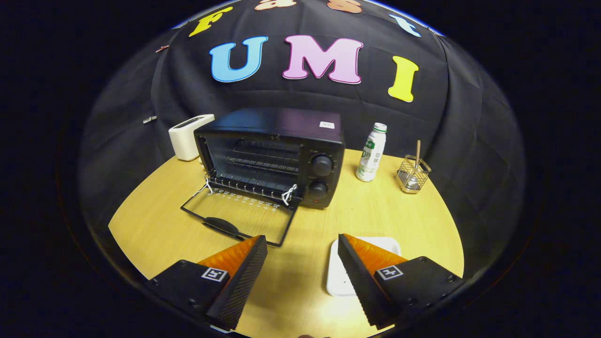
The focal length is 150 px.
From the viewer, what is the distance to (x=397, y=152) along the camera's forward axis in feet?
2.621

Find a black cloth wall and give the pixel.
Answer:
[469, 122]

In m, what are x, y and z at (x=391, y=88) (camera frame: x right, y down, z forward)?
(0.436, -0.496, 0.556)

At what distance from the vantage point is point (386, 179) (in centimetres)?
47.4

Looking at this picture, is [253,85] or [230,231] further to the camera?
[253,85]

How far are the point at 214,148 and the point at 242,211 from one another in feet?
0.651

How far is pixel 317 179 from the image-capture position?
0.297 metres

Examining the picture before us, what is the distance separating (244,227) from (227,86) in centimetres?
74.0

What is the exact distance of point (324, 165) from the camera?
0.259 metres

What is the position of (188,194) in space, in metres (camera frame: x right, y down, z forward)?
(-0.352, 0.067, 0.365)

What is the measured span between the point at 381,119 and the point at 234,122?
69.2cm

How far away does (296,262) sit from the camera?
243 millimetres

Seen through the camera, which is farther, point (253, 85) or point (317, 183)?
point (253, 85)

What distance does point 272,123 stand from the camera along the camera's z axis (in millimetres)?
304

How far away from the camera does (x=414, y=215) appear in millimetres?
334

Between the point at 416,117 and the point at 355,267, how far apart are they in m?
0.926

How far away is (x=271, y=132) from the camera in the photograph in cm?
25.8

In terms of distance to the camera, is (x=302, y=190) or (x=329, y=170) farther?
(x=302, y=190)

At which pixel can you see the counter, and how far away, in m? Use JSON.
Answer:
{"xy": [412, 221], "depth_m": 0.316}
